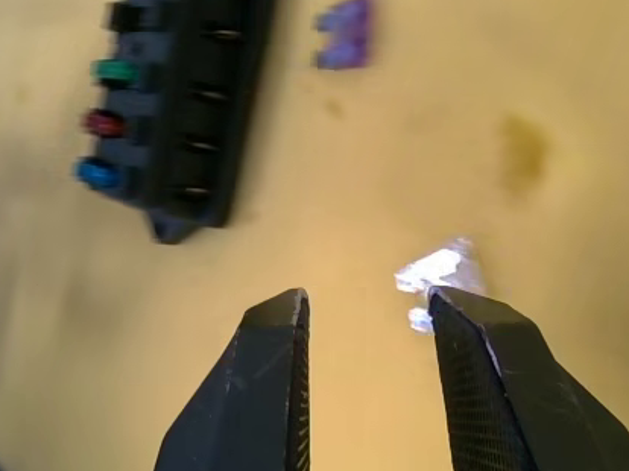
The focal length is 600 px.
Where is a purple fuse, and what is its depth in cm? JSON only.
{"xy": [345, 20], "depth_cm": 15.4}
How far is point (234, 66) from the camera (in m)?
0.17
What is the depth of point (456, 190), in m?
0.13
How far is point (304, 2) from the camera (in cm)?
16.8
